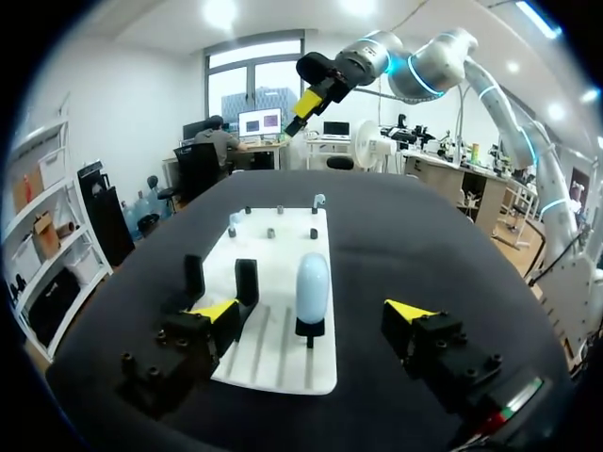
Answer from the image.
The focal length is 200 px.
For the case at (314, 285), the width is 2 cm.
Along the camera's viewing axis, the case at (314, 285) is 13 cm out.
